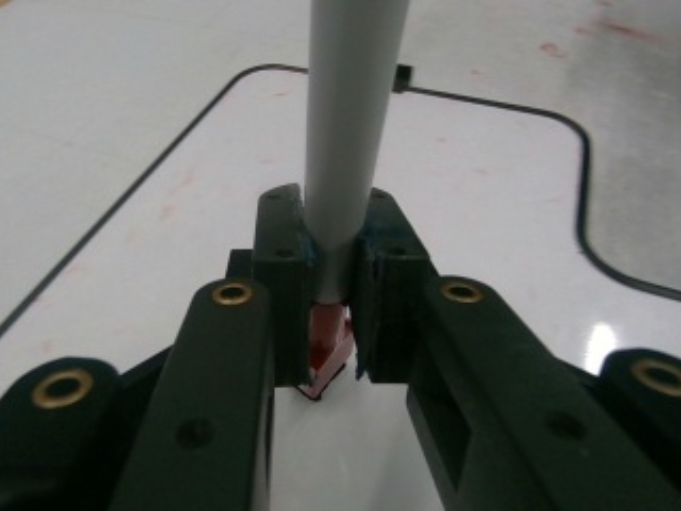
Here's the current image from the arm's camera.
In terms of distance to the camera, between point (175, 167) and point (650, 363) the larger belongs to point (175, 167).
Between point (60, 318) and the small whiteboard at (509, 224), the nearer to the camera turns out to be point (60, 318).
The actual distance between point (130, 118) and point (603, 248) is close to 203 mm.
As the crow flies, the small whiteboard at (509, 224) to point (81, 182) is 167 mm.
Taking point (81, 182) as the reference, point (130, 118) is farther away by 29 mm.
Along the camera's viewing axis, point (1, 192) is 178 mm out.
A straight line from point (60, 318) to point (175, 167) would be 74 mm long.
The camera sees point (603, 248) at a depth of 162 mm.
